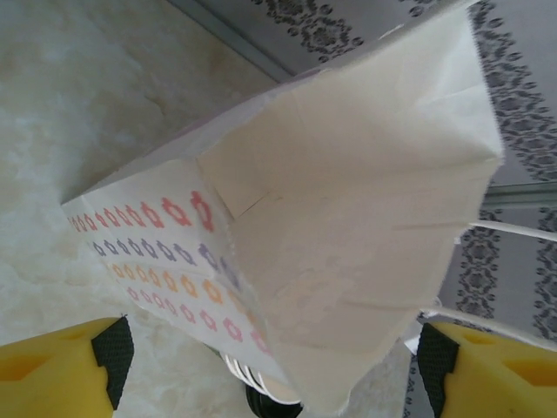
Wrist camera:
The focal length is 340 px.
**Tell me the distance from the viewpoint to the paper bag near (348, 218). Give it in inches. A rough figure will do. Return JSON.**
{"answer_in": 11}

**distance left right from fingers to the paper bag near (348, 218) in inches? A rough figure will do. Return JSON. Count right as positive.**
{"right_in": 2}

